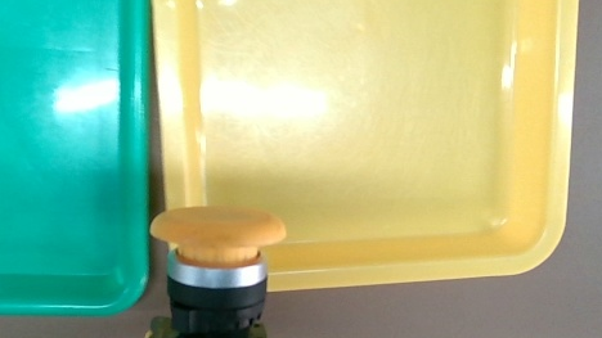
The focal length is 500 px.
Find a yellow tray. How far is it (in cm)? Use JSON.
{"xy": [365, 55], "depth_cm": 33.4}
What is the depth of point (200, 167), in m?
0.33
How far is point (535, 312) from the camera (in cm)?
37.3
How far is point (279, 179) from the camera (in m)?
0.34
